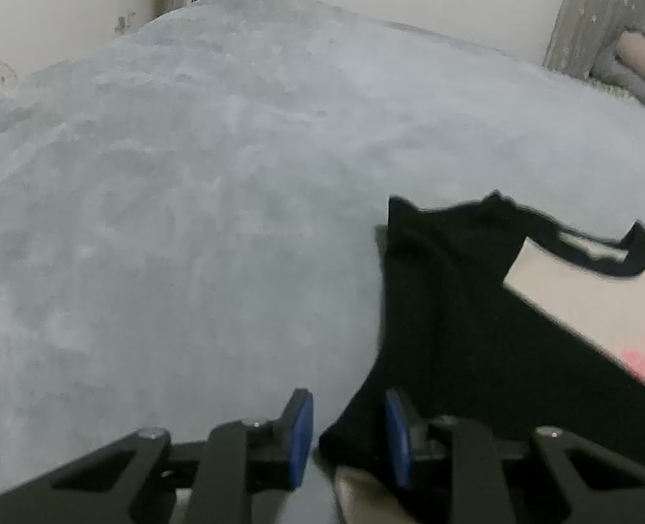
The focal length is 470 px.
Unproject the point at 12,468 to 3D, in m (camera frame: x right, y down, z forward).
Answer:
(-0.100, 0.063, 0.114)

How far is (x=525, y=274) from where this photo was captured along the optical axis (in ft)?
0.802

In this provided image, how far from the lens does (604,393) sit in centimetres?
17.8

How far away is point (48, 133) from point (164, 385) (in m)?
0.240

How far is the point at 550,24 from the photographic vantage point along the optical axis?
6.484 feet

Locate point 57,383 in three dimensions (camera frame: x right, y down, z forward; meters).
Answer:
(-0.095, 0.042, 0.144)

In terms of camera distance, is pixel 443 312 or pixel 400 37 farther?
pixel 400 37

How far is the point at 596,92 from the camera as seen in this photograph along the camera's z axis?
3.402 feet

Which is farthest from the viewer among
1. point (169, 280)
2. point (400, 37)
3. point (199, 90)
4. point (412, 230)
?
point (400, 37)

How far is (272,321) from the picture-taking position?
193 mm

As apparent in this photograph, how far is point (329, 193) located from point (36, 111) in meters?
0.255

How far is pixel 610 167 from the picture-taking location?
1.624ft

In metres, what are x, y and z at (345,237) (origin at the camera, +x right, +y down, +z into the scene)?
(0.012, -0.013, 0.252)

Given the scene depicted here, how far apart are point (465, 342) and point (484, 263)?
0.068 m

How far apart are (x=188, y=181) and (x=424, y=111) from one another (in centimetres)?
31.2

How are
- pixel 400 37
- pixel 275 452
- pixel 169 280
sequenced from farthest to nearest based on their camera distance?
pixel 400 37 → pixel 169 280 → pixel 275 452

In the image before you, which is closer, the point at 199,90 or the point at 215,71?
the point at 199,90

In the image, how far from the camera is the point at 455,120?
0.480 m

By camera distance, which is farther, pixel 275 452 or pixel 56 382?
pixel 56 382

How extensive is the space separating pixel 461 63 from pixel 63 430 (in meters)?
0.883

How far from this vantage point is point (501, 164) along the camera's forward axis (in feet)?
1.311

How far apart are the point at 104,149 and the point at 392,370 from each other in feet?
0.773

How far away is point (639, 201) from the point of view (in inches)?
16.61
